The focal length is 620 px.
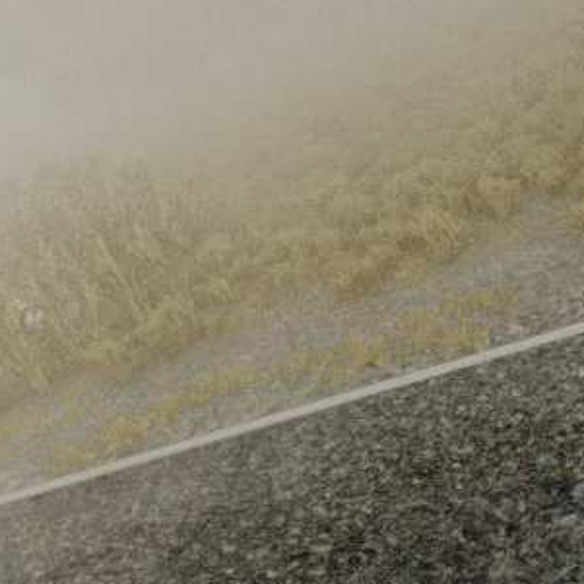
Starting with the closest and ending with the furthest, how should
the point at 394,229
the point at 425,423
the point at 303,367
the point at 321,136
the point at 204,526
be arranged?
the point at 204,526
the point at 425,423
the point at 303,367
the point at 394,229
the point at 321,136

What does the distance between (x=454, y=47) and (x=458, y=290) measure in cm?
1549

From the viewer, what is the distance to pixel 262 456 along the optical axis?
5300 millimetres

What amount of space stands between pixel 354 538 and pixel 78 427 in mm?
4008

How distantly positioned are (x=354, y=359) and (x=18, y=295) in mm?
8373

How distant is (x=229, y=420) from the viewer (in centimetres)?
619

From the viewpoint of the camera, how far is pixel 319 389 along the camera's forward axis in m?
6.25

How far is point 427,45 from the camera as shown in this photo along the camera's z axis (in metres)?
21.4

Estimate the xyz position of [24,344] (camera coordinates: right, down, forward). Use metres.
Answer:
(-3.57, 0.70, 7.85)

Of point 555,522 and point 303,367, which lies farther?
point 303,367

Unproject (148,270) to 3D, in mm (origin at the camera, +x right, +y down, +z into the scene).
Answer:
(-2329, -344, 9688)

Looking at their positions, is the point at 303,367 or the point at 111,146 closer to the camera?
the point at 303,367

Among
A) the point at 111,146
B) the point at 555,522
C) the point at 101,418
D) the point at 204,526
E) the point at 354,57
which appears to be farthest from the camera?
the point at 111,146

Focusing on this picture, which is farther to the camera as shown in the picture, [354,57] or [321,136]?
[354,57]

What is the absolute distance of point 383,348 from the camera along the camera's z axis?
6344mm

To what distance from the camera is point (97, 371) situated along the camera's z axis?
8.15 meters

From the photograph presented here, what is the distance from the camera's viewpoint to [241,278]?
9.11 m

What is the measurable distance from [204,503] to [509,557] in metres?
2.26

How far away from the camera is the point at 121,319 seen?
339 inches

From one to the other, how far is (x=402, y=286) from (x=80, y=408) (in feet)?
13.6

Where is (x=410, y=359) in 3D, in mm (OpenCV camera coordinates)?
(1091, 644, 6198)

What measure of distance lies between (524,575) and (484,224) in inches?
212

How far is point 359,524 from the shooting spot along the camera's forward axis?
432cm
